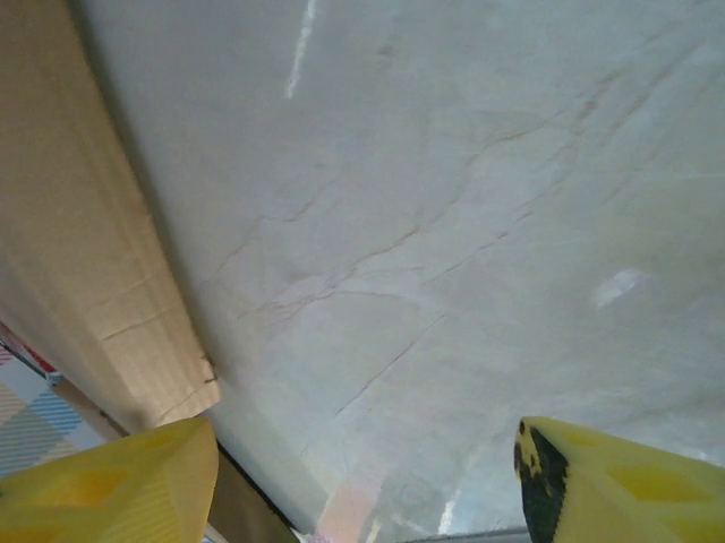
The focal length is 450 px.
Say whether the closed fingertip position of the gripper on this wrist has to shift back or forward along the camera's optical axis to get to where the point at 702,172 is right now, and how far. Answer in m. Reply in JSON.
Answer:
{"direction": "back", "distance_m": 0.017}

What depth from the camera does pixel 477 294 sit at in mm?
122

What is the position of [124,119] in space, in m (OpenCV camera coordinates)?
(-0.087, -0.058, 0.165)

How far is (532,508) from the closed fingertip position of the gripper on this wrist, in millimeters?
35

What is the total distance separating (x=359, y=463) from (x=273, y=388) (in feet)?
0.216

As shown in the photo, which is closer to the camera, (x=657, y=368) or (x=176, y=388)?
(x=657, y=368)

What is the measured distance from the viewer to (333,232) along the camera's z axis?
13.9 cm

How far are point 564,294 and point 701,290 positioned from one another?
0.026 meters

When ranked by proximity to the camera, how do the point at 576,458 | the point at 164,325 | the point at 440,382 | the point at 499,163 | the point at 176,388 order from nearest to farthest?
the point at 576,458 → the point at 499,163 → the point at 440,382 → the point at 164,325 → the point at 176,388

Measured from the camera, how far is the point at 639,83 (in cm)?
7.2

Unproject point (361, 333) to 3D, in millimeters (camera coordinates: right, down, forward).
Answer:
(2, 22, 167)

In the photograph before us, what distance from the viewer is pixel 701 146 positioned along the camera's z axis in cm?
7.3

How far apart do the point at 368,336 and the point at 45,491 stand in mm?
112

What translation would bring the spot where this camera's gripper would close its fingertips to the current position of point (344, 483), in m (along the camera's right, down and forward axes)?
(-0.010, 0.105, 0.201)

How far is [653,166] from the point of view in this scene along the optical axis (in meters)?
0.079

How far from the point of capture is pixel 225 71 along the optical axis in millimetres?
122

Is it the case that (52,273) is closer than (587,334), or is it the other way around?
(587,334)

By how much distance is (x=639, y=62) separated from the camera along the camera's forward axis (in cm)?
7.1

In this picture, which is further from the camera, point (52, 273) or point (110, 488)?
point (52, 273)

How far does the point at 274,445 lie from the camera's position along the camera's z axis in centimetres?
33.0

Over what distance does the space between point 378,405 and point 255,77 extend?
141mm

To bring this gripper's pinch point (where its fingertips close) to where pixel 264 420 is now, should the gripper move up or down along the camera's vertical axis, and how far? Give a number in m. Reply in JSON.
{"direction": "down", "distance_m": 0.066}

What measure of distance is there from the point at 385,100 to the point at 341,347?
108mm

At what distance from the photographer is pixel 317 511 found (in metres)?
0.391

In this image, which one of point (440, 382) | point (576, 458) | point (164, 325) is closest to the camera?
point (576, 458)

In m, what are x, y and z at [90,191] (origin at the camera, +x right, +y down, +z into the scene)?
(-0.101, -0.031, 0.167)

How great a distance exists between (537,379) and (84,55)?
0.177m
